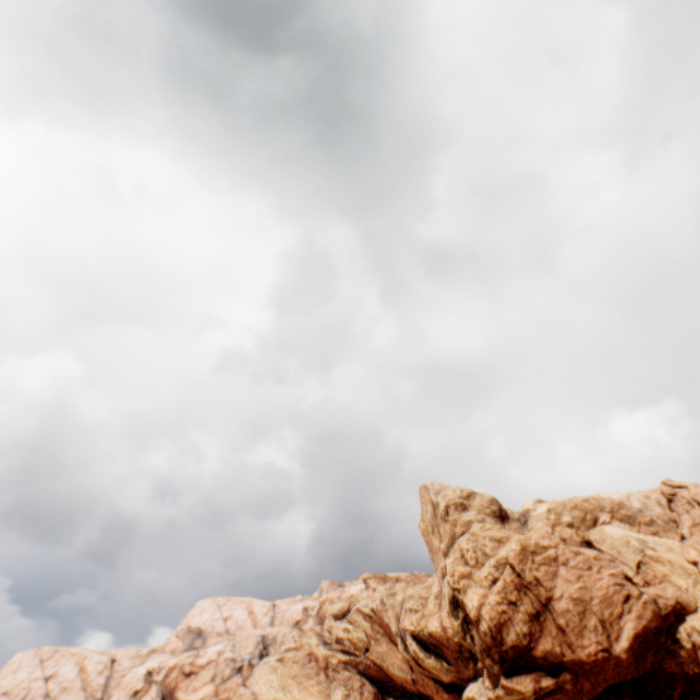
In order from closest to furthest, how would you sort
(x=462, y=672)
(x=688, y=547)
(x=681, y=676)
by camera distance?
(x=681, y=676), (x=688, y=547), (x=462, y=672)

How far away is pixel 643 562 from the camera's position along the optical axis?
54.6 m

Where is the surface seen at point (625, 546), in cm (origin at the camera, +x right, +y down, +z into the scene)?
(3429, 2443, 5626)

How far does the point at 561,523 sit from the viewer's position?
209 feet

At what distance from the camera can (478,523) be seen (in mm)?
60339

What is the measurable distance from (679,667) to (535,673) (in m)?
15.8

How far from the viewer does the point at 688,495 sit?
64.2 metres

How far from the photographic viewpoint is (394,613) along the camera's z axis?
80.0 meters

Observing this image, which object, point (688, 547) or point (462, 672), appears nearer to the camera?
point (688, 547)

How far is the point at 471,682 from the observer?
68.5 metres

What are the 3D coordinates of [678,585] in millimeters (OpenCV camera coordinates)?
(38014, 27289, 51998)

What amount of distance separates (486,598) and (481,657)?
7041mm

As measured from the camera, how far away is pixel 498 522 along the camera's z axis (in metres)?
64.8

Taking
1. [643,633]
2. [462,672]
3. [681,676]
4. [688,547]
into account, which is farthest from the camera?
[462,672]

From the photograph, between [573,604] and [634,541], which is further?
[634,541]

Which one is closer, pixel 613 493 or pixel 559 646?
pixel 559 646

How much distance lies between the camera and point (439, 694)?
75.0 metres

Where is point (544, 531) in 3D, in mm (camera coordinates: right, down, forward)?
(25688, 23767, 60311)

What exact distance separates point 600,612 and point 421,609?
3267 centimetres

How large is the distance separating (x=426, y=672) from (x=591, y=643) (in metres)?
35.2

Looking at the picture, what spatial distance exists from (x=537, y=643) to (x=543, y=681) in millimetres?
3553

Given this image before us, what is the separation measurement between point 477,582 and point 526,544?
7100mm

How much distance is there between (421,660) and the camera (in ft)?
234
